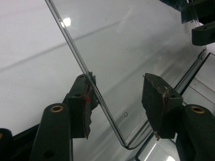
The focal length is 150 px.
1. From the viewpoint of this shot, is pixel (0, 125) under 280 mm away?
Yes.
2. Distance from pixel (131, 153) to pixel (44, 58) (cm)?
Just about 14.8 cm.
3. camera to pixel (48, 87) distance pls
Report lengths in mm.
Around 158 mm.
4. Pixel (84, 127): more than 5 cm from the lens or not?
Yes.
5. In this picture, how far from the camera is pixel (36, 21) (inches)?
9.0 in from the camera.
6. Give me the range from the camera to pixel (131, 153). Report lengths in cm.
The depth is 13.3 cm.
